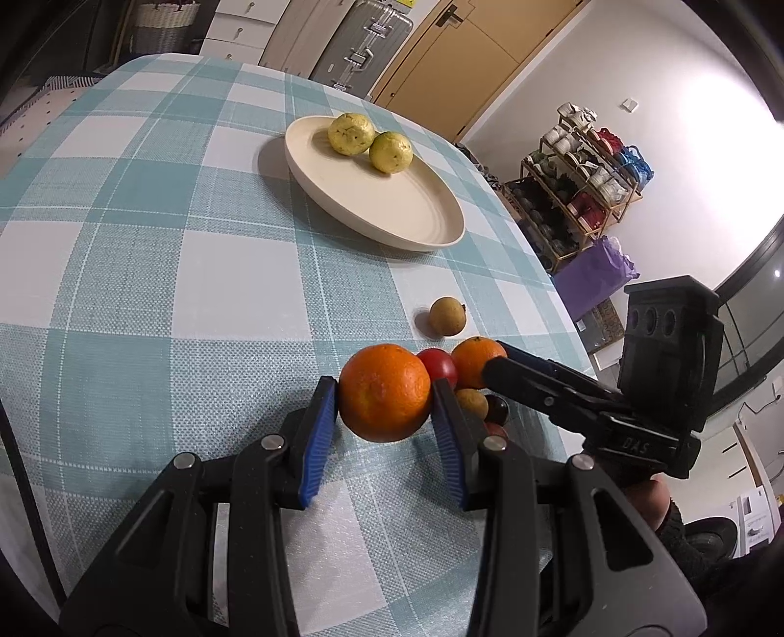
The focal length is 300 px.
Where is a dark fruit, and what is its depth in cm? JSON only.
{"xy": [496, 405], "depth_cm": 17.7}
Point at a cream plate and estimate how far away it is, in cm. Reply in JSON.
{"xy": [409, 208], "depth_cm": 33.5}
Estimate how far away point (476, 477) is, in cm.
6.5
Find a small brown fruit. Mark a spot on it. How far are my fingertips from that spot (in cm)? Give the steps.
Where the fingertips would meet: at (383, 385), depth ≈ 13.1 cm
Small brown fruit: at (447, 312), depth ≈ 24.1 cm
Forward = object depth − fingertip depth = 24.1 − 13.1 = 11.0 cm
Right of the fingertips ≈ 5.1 cm
Down from the fingertips ≈ -3.0 cm
Straight-line distance = √(forward² + right² + down²) = √(11.0² + 5.1² + (-3.0)²) = 12.5 cm
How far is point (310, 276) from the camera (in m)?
0.220
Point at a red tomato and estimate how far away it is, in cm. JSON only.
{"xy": [439, 363], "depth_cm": 16.2}
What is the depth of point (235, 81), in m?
0.343
